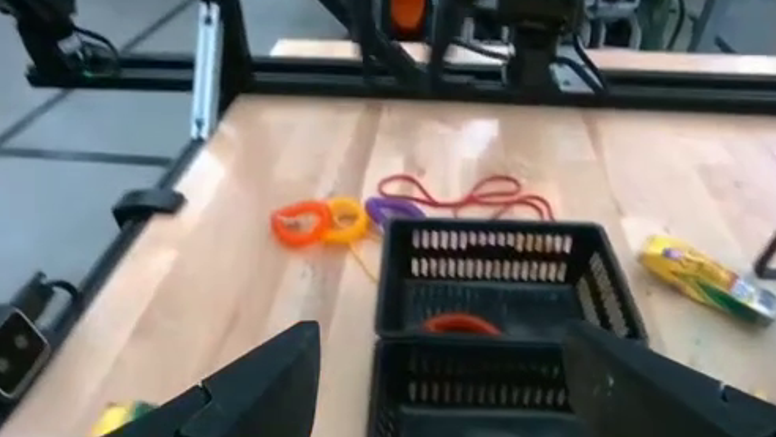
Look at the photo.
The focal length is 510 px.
**Is the tool tip left of the black basket located at (519, 273)? True or false?**
true

**How far must the fingertips go to be at the yellow crayon pack located at (683, 267)? Report lengths in m.**
0.336 m

**What's the forward offset of the black basket located at (519, 273) from the fingertips along the tool axis? Report lengths in m.**
0.262 m

